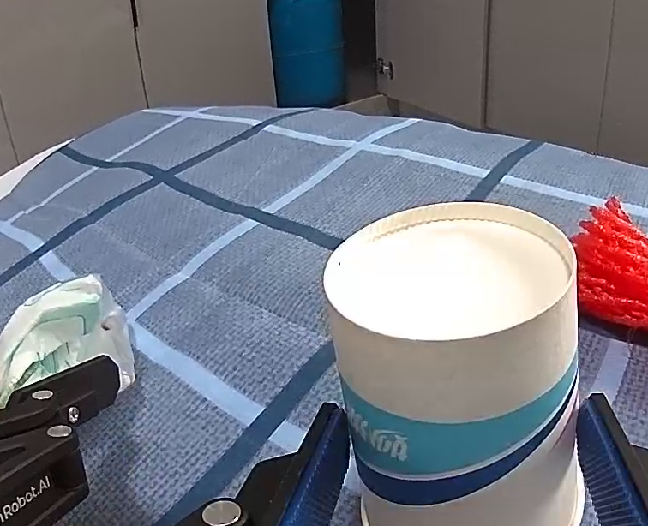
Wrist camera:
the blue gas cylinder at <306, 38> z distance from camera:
64.4in
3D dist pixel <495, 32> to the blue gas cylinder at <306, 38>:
24.7in
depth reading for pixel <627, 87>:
40.7in
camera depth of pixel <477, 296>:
3.7in
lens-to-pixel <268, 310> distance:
9.6in
